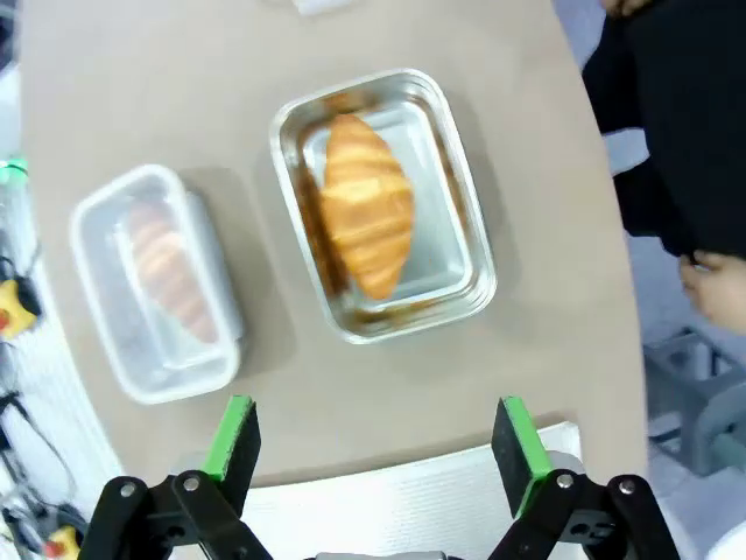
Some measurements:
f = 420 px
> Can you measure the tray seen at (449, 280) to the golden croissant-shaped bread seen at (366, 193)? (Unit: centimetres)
10.5 cm
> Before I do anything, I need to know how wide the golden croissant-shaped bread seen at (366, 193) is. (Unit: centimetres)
6.8 cm
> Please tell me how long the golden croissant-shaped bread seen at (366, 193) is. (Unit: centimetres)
13.4 cm
